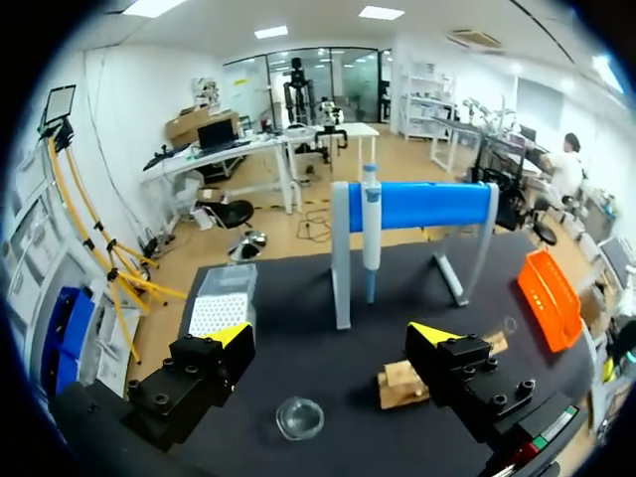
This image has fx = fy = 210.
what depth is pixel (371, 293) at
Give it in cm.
34.3
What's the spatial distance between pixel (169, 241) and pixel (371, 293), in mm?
2375
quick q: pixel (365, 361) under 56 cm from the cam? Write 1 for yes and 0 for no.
1
